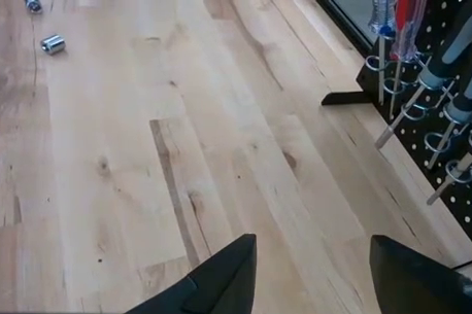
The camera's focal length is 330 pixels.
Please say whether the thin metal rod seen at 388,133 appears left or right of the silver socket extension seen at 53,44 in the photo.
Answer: Right.
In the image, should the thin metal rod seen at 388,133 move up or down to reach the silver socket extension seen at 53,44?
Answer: Up.
